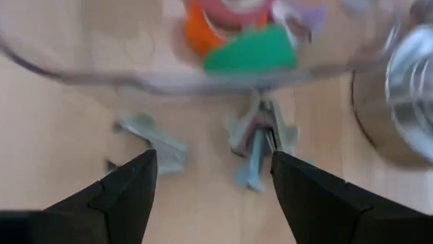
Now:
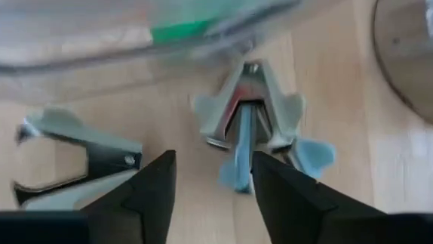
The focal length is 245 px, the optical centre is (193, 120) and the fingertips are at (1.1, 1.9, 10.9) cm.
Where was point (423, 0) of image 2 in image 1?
[384, 73]
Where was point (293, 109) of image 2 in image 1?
[291, 133]
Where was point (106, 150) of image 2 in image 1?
[165, 147]
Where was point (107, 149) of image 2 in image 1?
[166, 146]
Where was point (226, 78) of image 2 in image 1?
[248, 109]
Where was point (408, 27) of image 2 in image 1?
[374, 92]
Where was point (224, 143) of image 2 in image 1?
[243, 151]
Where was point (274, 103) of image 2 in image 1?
[279, 129]
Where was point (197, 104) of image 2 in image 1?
[228, 122]
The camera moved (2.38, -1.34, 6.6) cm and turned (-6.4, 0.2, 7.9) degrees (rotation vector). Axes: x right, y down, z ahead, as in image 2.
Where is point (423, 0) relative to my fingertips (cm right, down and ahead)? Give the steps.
Match in image 1: (384, 73)
Lens distortion: small
Without the rotation = (384, 73) rotated by (6.4, -0.2, -7.9) degrees = (379, 17)
Shift in x = 379 - 423 = -44 px
Pixels from centre = 379 - 193 = 186 px
Depth = (focal length * move right - pixels from centre * move ahead) / shift = (245 * 2.38 - 186 * 6.6) / (-44) = (583.1 - 1227.6) / (-44) = -644.5 / (-44) = 14.6 cm
Right of the camera = (x - centre x) * depth / focal length = (423 - 193) * 14.6 / 245 = 13.7 cm
Down from the camera = (y - centre y) * depth / focal length = (0 - 120) * 14.6 / 245 = -7.2 cm
Offset = (right, down, depth) - fingertips = (13.7, -7.2, 14.6) - (1.1, 1.9, 10.9) = (12.6, -9.1, 3.7) cm
If I closed now, would that point be between the fingertips? no
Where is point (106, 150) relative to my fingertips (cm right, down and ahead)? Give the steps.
Match in image 1: (165, 147)
Lens distortion: small
Without the rotation = (165, 147) rotated by (6.4, -0.2, -7.9) degrees = (166, 123)
Shift in x = 166 - 106 = 60 px
Pixels from centre = 166 - 193 = -27 px
Depth = (focal length * move right - pixels from centre * move ahead) / shift = (245 * 2.38 - (-27) * 6.6) / 60 = (583.1 - (-178.2)) / 60 = 761.3 / 60 = 12.7 cm
Right of the camera = (x - centre x) * depth / focal length = (106 - 193) * 12.7 / 245 = -4.5 cm
Down from the camera = (y - centre y) * depth / focal length = (150 - 120) * 12.7 / 245 = 1.6 cm
Offset = (right, down, depth) - fingertips = (-4.5, 1.6, 12.7) - (1.1, 1.9, 10.9) = (-5.6, -0.3, 1.8) cm
If I closed now, would that point be between the fingertips? no
